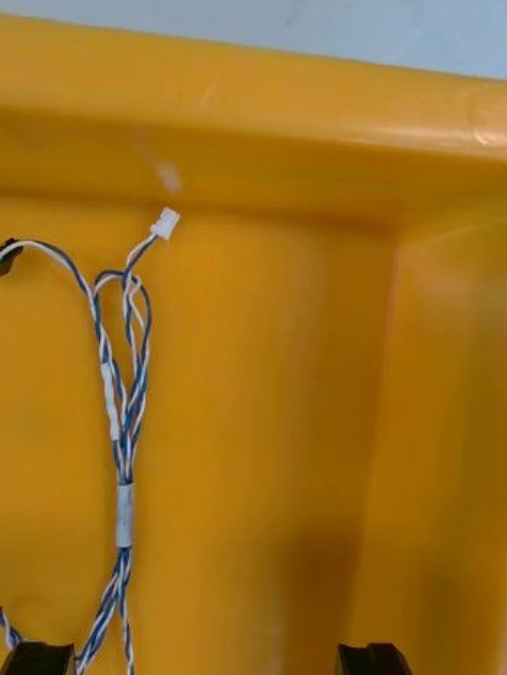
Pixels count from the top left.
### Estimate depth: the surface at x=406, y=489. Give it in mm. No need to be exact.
About 171 mm

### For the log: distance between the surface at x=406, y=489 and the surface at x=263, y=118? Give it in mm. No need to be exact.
About 114 mm

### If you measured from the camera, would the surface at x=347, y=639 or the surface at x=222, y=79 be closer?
The surface at x=222, y=79

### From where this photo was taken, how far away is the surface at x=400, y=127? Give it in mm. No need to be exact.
About 114 mm

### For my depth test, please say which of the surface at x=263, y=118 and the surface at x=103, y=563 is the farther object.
The surface at x=103, y=563

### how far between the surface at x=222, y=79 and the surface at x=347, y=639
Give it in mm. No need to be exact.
About 175 mm

